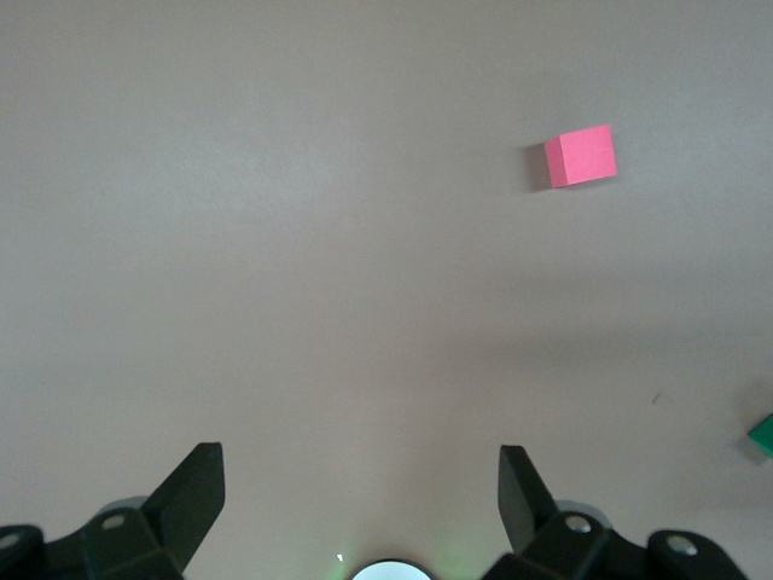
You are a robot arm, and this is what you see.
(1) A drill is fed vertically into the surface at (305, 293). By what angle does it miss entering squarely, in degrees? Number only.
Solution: 0
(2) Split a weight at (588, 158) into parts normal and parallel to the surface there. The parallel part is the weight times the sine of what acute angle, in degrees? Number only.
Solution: 1
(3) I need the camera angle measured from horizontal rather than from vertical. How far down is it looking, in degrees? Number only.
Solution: 81
